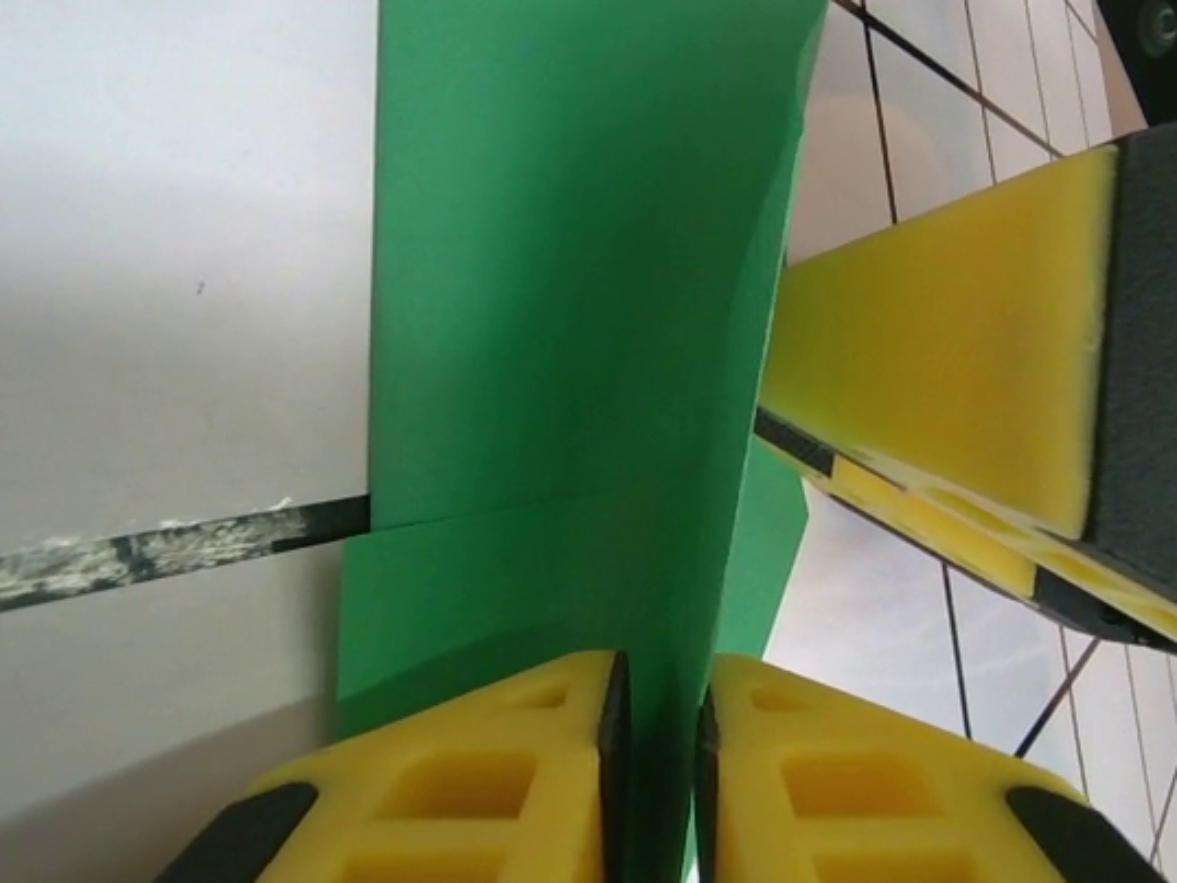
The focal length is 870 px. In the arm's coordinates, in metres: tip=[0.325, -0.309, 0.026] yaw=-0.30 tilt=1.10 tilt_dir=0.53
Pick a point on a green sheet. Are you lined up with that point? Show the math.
Green sheet: at (590, 108)
Going straight down, the gripper lands at: (542, 684)
Gap right in the picture ≈ 0.001 m
Gap up in the picture ≈ 0.077 m
Picture right, in the arm's axes = (cos(yaw), sin(yaw)) = (cos(-0.30), sin(-0.30)) = (0.955, -0.296)
Picture up, in the arm's axes = (-sin(yaw), cos(yaw)) = (0.296, 0.955)
Move = gap right · picture right + gap up · picture up = 0.001 · (0.955, -0.296) + 0.077 · (0.296, 0.955) = (0.024, 0.073) m
New position = tip + move = (0.325, -0.309) + (0.024, 0.073) = (0.349, -0.236) m
Length of the move = √(0.024² + 0.073²) = 0.077 m
Lined up (within 0.02 m)? 0.077 ≥ 0.02, so no
